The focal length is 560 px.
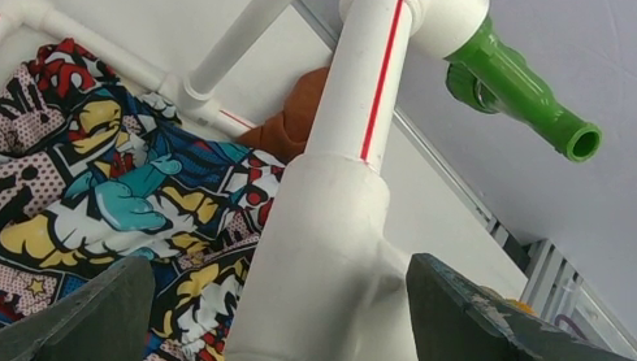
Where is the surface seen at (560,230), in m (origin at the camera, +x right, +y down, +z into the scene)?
(0.358, 0.075, 0.853)

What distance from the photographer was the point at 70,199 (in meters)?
0.43

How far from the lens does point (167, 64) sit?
60.4cm

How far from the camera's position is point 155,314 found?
46.7 centimetres

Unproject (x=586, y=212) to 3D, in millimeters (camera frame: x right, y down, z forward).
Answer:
(378, 45, 814)

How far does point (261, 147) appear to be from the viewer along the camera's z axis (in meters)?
0.60

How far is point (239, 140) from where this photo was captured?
59.6 cm

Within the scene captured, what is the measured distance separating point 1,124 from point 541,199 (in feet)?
2.33

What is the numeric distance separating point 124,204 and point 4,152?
101 mm

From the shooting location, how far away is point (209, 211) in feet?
1.64

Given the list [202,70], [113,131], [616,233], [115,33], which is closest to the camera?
[113,131]

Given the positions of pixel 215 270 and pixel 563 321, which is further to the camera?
pixel 563 321

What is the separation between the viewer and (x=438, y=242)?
2.471 feet

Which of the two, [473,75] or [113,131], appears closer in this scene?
[473,75]

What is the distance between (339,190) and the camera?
15.3 centimetres

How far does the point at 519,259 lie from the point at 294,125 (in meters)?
0.44

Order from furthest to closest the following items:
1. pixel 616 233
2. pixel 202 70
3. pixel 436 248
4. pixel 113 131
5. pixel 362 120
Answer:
pixel 616 233, pixel 436 248, pixel 202 70, pixel 113 131, pixel 362 120

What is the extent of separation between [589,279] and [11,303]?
0.80m

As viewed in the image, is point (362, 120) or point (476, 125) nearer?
point (362, 120)

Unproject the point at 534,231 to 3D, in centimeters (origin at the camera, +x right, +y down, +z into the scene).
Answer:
(33.0, 7.9, 87.9)

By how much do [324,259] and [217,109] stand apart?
468 mm

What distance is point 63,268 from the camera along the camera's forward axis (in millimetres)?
433

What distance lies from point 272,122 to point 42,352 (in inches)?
20.83
